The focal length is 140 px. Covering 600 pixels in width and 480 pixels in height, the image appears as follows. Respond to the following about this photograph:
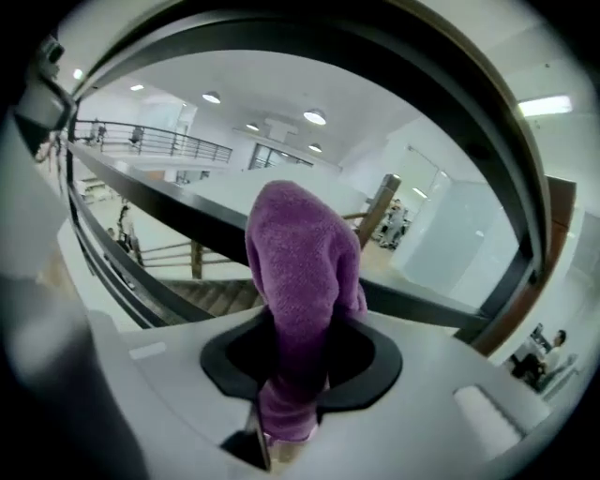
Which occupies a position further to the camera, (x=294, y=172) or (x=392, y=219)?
(x=392, y=219)

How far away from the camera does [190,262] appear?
1906 mm

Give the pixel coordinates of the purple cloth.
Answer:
[302,272]

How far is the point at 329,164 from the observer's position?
639.3 cm

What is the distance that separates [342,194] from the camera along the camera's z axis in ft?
4.72

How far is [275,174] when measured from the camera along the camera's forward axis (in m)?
1.45

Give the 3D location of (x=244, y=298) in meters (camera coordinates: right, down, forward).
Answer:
(-0.675, 0.714, 1.471)

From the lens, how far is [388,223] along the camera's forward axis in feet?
13.03

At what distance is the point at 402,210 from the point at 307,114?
11.712 feet

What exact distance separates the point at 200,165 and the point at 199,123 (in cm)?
168.8

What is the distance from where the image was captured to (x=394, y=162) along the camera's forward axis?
2.01 m

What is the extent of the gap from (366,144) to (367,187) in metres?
1.26

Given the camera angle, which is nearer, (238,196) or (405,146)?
(238,196)

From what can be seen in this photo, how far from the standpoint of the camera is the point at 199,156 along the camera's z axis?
182.95 inches

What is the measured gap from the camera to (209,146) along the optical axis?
487.6 cm

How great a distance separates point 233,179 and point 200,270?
156.7 centimetres

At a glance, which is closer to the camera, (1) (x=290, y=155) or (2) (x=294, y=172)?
(2) (x=294, y=172)

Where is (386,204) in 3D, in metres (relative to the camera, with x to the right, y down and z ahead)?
(0.847, -0.320, 1.290)
